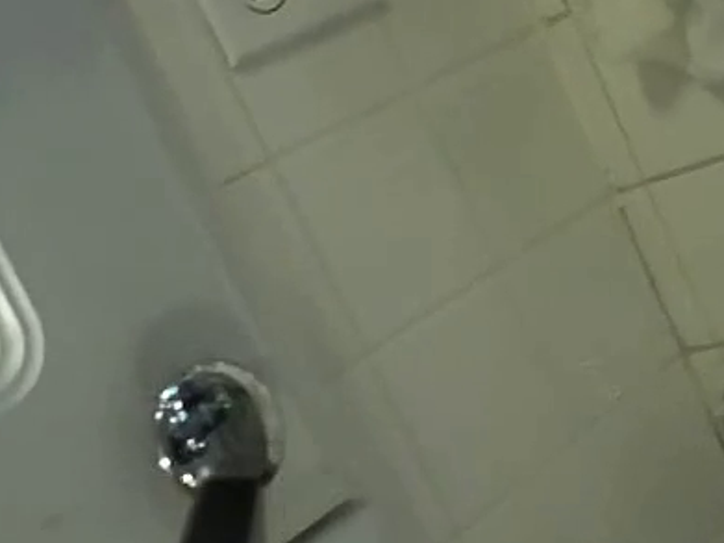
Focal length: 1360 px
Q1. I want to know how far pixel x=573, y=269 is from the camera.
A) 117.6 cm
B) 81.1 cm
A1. B) 81.1 cm

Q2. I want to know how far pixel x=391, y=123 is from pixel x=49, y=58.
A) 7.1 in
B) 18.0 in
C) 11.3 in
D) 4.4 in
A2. B) 18.0 in

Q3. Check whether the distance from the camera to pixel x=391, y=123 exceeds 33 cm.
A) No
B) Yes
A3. B) Yes

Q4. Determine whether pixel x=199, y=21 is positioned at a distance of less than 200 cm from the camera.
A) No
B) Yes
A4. B) Yes

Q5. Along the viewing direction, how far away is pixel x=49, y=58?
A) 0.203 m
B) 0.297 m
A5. B) 0.297 m

